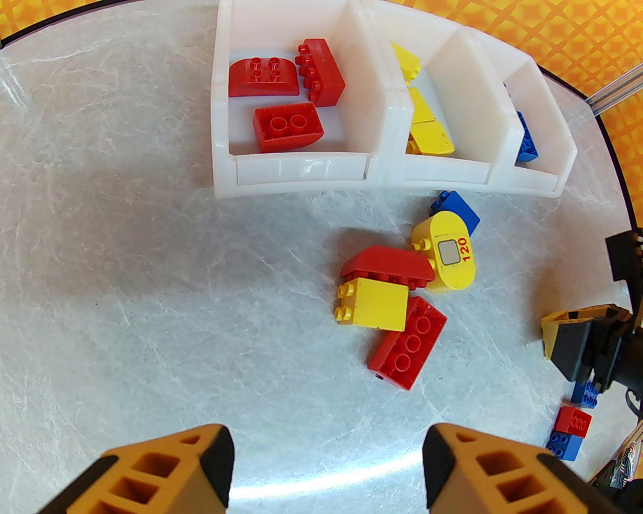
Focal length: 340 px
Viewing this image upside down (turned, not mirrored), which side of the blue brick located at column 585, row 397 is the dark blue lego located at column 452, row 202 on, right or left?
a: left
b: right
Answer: b
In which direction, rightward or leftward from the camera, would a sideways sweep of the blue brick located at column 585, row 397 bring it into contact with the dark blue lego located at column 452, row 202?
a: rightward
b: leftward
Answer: b
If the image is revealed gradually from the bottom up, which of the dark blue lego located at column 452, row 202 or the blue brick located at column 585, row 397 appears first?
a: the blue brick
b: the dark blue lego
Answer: a
